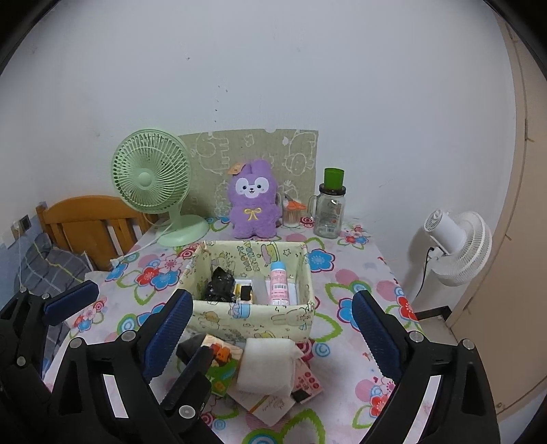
Give the depth of point (155, 76) relative to the camera.

450 millimeters

From point (155, 76), how far is point (204, 198)?

467 millimeters

How far is point (204, 198) from me, looking through this camera?

676 millimeters

What distance separates point (450, 198) from the camera?

630 millimeters

Which is at less depth: point (401, 303) or point (282, 200)?

point (401, 303)

